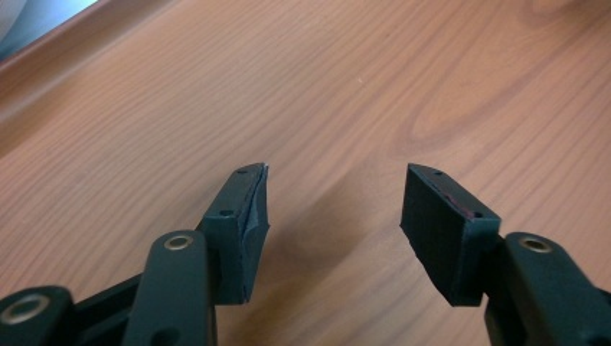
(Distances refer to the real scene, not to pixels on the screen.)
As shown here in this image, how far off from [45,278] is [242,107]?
3.68 inches

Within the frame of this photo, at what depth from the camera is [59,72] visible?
12.1 centimetres

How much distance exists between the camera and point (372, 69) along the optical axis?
0.141 meters

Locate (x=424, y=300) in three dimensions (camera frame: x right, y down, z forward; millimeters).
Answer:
(47, 51, 124)

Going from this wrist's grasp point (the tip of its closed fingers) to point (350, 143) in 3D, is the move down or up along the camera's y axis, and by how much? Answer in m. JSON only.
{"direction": "up", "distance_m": 0.020}

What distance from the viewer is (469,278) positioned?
0.073m

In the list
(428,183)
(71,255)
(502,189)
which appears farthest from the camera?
(502,189)

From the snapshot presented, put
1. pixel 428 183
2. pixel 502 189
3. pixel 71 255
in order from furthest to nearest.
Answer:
pixel 502 189 → pixel 71 255 → pixel 428 183

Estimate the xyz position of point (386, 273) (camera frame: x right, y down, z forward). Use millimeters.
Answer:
(32, 40, 124)

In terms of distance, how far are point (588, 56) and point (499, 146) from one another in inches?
2.99

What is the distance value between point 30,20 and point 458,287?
178mm

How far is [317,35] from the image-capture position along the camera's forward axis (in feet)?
0.463

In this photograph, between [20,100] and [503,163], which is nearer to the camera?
[20,100]

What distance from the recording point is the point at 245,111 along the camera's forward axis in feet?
0.425

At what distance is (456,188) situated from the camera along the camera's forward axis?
8.3cm

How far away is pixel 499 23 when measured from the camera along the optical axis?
6.14 inches

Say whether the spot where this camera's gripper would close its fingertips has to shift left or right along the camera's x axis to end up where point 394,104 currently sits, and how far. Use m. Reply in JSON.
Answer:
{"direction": "right", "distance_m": 0.030}

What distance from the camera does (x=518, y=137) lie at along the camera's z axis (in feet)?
0.475

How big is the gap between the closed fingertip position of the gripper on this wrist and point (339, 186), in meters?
0.016

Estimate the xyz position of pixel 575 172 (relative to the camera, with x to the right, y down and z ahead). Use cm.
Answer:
(12.7, -0.1, 14.6)

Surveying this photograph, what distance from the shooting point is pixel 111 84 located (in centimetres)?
12.4

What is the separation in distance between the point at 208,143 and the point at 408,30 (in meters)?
0.106

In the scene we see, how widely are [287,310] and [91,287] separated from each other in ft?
0.230

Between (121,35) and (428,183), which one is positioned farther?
(121,35)

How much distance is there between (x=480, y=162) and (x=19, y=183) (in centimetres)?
18.4

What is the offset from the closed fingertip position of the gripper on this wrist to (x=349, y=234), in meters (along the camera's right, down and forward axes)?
(0.008, 0.017, 0.012)
